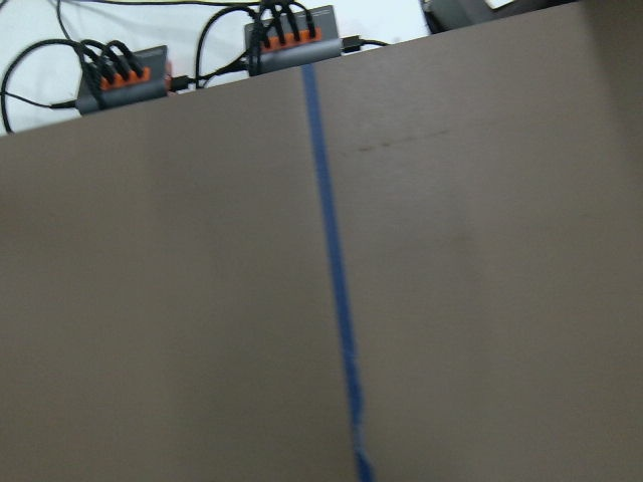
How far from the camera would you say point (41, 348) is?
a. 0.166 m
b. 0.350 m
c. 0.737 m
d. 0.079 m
b. 0.350 m
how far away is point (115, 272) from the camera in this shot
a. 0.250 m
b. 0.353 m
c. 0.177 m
b. 0.353 m
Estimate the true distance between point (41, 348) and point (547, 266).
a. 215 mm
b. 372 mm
b. 372 mm
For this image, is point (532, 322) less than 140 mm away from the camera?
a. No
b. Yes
a. No
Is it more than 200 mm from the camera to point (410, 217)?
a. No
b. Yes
b. Yes
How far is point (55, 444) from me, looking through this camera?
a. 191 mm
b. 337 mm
b. 337 mm
